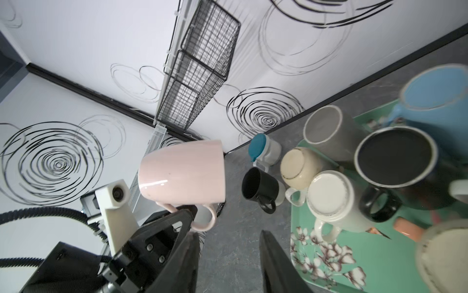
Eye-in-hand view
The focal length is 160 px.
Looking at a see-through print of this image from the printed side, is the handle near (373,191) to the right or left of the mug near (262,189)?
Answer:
Right
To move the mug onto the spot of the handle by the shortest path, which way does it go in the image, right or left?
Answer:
Right
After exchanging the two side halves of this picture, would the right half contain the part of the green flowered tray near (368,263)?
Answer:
No
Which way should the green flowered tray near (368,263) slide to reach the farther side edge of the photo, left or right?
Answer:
Left
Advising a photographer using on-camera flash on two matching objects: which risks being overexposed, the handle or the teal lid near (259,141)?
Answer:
The handle
